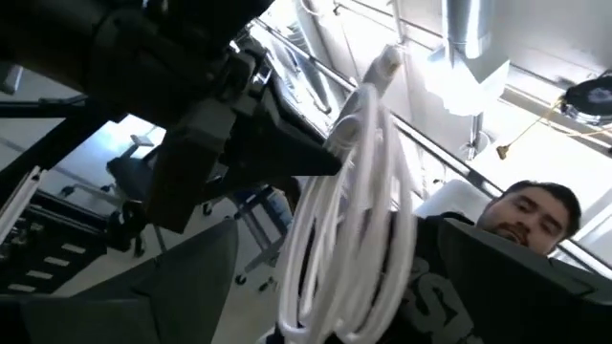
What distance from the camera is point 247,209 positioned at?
4218 mm

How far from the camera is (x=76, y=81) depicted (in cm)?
16.2

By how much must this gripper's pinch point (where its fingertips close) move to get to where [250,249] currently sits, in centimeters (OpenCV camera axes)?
(-73.7, 91.1, 375.7)

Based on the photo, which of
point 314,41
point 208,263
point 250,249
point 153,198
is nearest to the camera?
point 208,263

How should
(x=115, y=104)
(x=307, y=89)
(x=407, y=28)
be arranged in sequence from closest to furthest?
1. (x=115, y=104)
2. (x=407, y=28)
3. (x=307, y=89)

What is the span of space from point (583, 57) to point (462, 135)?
1.528 metres

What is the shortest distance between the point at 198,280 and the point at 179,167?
0.178ft

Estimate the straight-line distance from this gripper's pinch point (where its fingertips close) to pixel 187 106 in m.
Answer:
0.111

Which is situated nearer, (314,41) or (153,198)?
(153,198)

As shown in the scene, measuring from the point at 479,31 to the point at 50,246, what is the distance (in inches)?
101.91

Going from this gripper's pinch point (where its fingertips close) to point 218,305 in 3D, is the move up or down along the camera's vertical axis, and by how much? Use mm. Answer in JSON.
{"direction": "down", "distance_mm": 19}

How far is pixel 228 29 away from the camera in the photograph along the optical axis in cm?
16.3

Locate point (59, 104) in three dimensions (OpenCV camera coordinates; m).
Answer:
(-0.397, -0.113, 0.489)

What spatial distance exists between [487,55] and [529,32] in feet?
0.995

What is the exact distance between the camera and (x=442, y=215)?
37.26 inches

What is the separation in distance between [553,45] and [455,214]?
2047mm

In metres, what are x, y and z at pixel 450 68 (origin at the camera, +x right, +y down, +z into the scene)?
(1.147, -0.862, 2.476)

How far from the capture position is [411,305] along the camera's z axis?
74.6cm

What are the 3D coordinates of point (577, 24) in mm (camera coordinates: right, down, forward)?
(1726, -970, 1972)

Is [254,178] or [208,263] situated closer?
[208,263]

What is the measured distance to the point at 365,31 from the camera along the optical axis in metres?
3.668

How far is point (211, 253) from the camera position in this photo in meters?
0.084

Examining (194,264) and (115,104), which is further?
(115,104)

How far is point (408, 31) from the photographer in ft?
10.296

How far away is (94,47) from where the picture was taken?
0.152 metres

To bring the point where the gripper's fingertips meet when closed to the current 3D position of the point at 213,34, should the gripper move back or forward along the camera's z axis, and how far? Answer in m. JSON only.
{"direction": "forward", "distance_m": 0.054}

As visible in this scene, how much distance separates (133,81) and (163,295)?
0.138m
